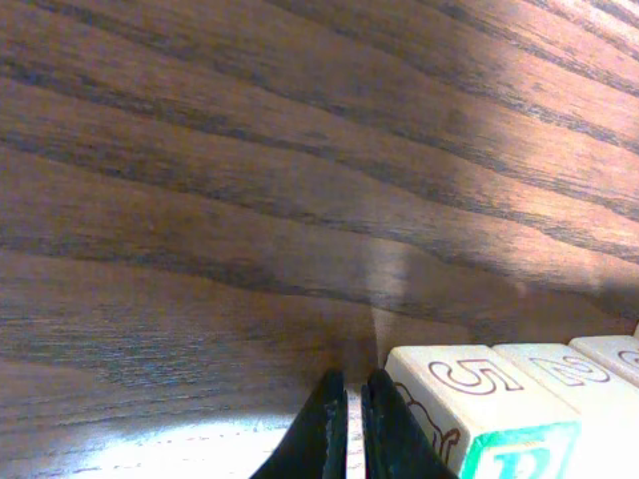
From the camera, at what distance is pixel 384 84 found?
80 mm

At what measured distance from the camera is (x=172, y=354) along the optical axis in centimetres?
8.1

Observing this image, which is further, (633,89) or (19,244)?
(633,89)

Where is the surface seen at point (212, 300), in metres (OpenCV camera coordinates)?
(-0.019, 0.011, 0.081)

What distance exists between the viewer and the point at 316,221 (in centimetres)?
8.3

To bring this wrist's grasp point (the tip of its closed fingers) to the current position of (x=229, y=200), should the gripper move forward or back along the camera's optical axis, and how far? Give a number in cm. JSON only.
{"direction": "back", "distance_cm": 1.8}

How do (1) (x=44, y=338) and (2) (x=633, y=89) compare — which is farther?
(2) (x=633, y=89)

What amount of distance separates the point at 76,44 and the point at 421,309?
0.080m

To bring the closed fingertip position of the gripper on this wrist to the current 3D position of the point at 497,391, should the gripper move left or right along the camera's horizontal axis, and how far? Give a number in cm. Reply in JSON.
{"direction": "right", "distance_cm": 3.0}

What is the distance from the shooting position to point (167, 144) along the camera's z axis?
0.071 metres

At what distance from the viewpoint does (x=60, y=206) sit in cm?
6.8

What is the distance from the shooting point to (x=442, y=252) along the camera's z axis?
9.5 centimetres

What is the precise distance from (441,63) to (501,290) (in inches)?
2.22

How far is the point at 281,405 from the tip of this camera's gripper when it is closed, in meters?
0.014

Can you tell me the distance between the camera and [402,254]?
92 mm

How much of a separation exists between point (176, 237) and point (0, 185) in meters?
0.025

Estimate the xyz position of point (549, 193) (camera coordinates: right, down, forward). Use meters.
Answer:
(0.056, -0.011, 0.101)

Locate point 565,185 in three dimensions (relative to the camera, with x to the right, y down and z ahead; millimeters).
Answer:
(61, -13, 102)

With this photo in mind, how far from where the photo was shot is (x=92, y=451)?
0.267ft

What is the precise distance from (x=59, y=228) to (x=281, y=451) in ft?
0.156

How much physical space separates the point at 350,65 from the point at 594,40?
0.061 m

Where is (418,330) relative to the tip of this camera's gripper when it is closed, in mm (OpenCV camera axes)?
(17, -13, 4)

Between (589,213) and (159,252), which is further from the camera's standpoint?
(589,213)

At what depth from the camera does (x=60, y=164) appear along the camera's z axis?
0.219 feet
